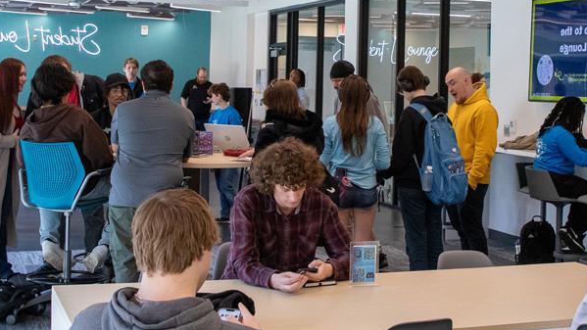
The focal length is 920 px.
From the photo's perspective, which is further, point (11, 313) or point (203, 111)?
point (203, 111)

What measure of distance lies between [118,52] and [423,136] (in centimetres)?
1453

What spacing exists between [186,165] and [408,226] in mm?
1664

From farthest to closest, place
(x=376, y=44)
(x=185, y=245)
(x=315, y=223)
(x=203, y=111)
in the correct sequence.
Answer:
(x=203, y=111) → (x=376, y=44) → (x=315, y=223) → (x=185, y=245)

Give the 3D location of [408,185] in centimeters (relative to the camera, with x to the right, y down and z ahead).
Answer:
(74, 13, 591)

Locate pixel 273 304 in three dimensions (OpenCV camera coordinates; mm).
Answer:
(-66, 473, 3121)

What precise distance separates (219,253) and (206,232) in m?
1.68

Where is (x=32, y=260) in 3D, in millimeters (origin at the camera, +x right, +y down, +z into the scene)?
(-2072, 765, 7402)

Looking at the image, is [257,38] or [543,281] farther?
[257,38]

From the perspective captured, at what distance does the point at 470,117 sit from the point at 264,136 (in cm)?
176

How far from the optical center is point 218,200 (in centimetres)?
961

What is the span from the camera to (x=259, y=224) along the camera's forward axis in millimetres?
3532

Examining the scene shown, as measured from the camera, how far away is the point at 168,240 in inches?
83.9

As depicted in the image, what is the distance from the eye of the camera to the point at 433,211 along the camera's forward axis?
6012mm

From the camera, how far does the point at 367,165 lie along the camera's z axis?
19.2 feet

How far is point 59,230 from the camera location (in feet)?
21.5

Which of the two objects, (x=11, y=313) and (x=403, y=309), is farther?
(x=11, y=313)

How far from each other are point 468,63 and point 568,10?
201cm

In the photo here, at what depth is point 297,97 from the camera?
5.88 metres

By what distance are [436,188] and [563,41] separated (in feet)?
9.62

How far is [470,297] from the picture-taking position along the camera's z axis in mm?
3312

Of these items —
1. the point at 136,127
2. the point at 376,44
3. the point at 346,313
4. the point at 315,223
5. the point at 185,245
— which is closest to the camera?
the point at 185,245

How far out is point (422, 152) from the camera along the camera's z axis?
230 inches
